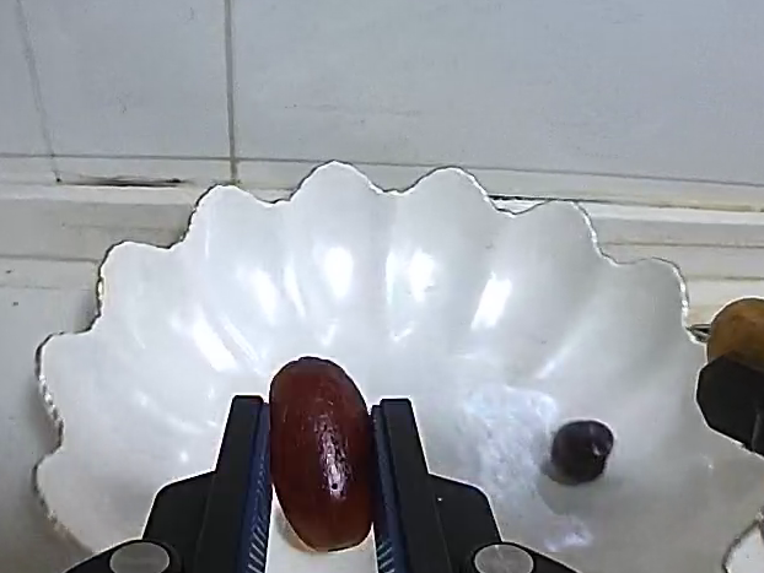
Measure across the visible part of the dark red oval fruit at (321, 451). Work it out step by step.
True size ≈ 3.2 cm
Opposite edges: (320, 358), (324, 551)
Size in pixels = √((324 − 320)² + (551 − 358)²) = 193 px
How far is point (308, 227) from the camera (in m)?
0.376
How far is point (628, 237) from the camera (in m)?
0.417
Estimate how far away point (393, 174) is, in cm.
41.4
